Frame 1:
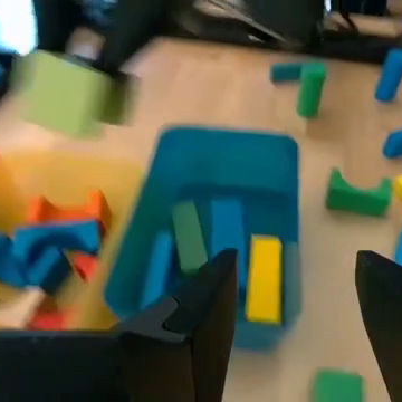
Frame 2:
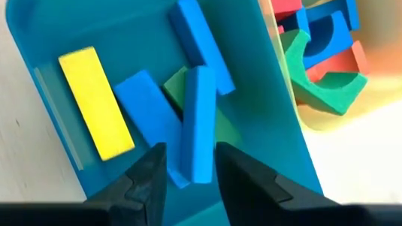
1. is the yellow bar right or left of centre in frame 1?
right
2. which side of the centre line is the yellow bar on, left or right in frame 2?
left
